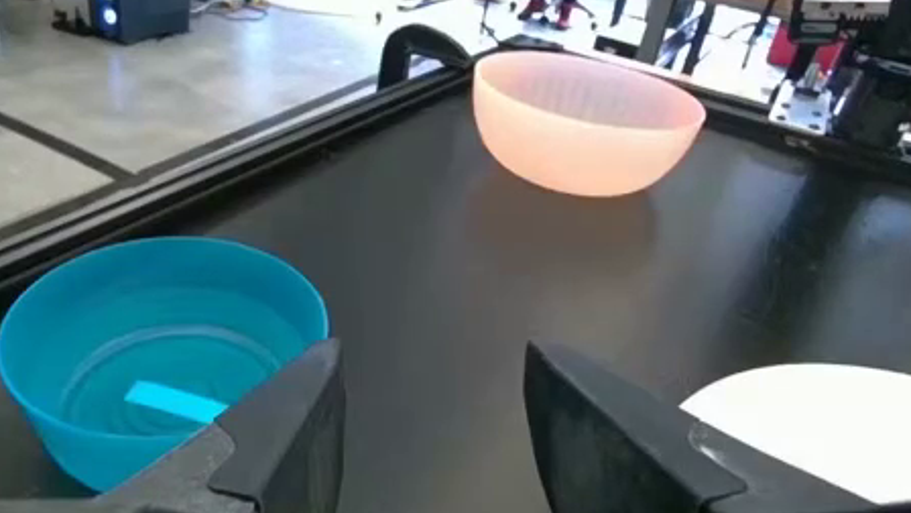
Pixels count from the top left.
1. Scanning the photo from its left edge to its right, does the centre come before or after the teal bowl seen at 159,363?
after
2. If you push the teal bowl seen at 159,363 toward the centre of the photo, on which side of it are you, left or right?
left
